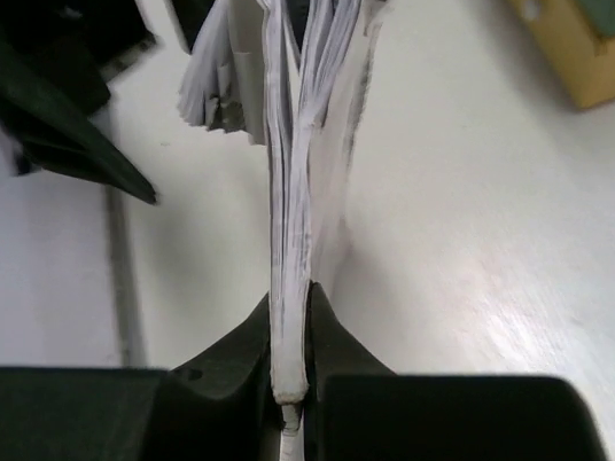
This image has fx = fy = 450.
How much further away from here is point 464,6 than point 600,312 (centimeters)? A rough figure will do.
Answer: 16 cm
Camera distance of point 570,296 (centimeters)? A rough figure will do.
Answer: 31 cm
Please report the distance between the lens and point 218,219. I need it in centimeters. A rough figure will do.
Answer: 44 cm
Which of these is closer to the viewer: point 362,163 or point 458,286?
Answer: Point 458,286
